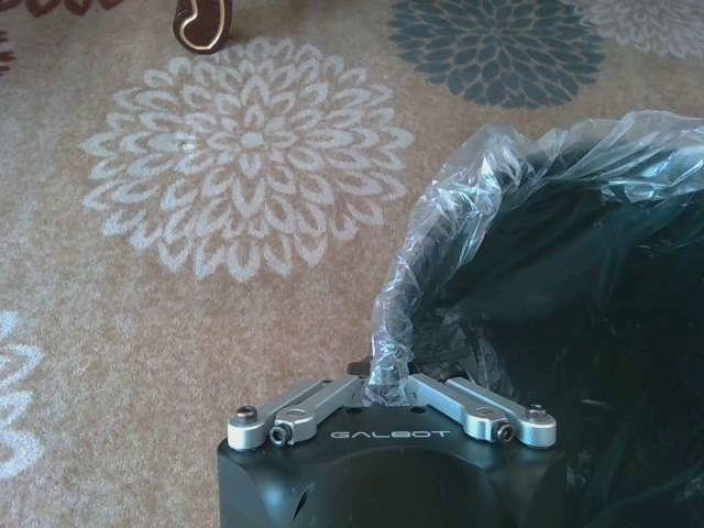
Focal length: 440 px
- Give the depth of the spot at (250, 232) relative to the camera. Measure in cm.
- It's roughly 54.1 cm from the lens.
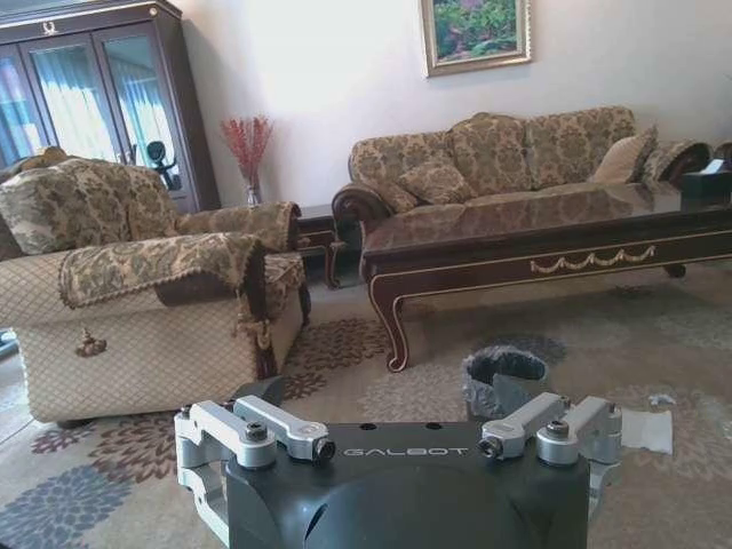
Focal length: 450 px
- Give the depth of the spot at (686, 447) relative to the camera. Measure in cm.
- It's roughly 116.8 cm from the lens.
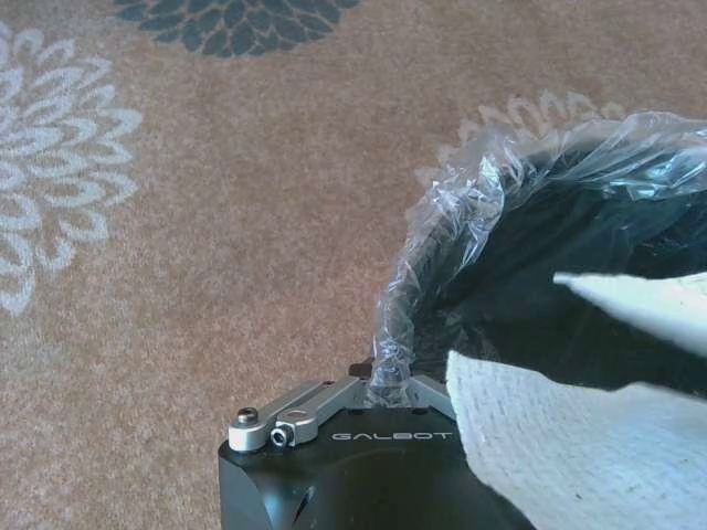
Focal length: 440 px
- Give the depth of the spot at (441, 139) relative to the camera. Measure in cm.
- It's roughly 53.1 cm from the lens.
